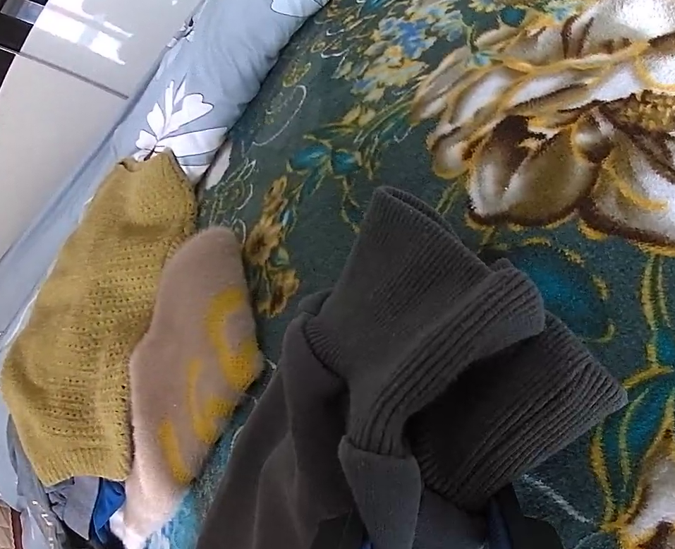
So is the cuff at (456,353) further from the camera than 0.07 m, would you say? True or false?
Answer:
true
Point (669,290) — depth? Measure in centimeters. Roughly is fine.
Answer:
Approximately 12 cm.
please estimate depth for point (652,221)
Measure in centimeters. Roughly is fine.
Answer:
It's about 13 cm away.
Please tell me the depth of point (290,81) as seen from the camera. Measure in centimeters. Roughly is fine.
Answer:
Estimated at 40 cm.
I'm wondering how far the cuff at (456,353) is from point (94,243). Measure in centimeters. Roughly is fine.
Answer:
I'd say 49 cm.
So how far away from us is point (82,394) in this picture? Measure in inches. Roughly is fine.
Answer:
Around 16 in.
